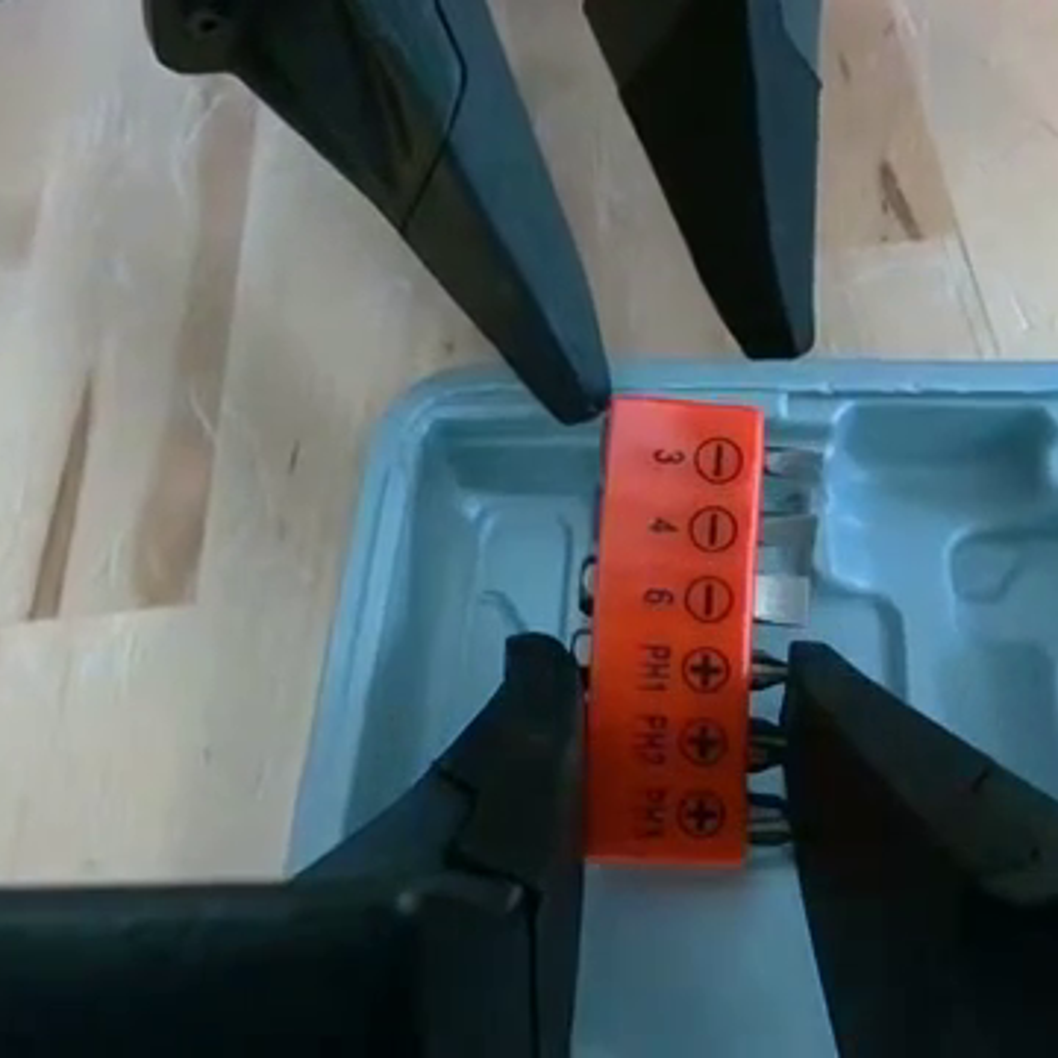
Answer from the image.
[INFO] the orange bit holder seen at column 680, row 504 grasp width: 1.8 cm.
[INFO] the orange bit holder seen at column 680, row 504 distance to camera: 11.2 cm.
